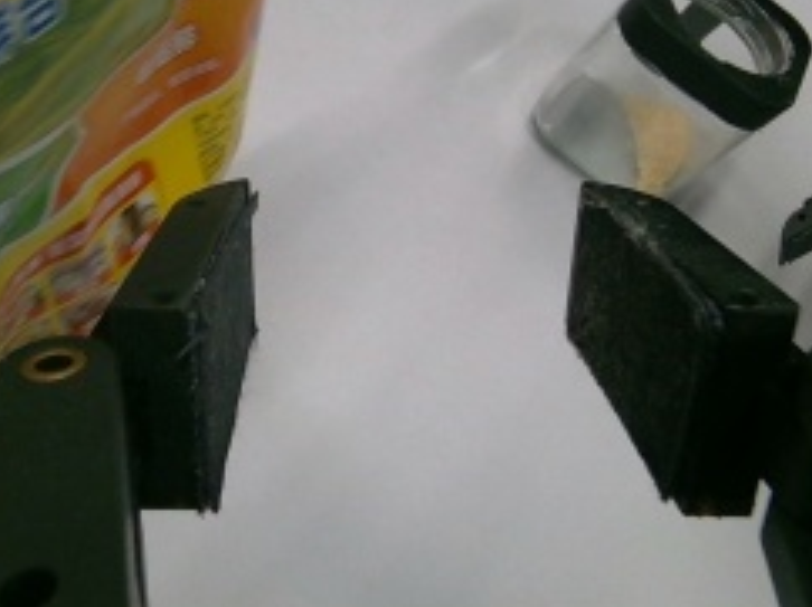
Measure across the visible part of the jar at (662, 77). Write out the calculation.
True span ≈ 7.0 cm
Opposite edges: (604, 26), (737, 143)
Span in the image = √((737 − 604)² + (143 − 26)²) = 177 px
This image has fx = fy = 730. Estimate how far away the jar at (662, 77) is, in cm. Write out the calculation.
Depth = focal length × true span ÷ span in the image = 730 × 7.0 ÷ 177 = 28.9 cm
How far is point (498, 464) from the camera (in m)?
0.252
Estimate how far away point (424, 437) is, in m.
0.247
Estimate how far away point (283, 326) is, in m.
0.249
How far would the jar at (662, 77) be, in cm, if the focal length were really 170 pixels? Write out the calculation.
Depth = focal length × true span ÷ span in the image = 170 × 7.0 ÷ 177 = 6.7 cm
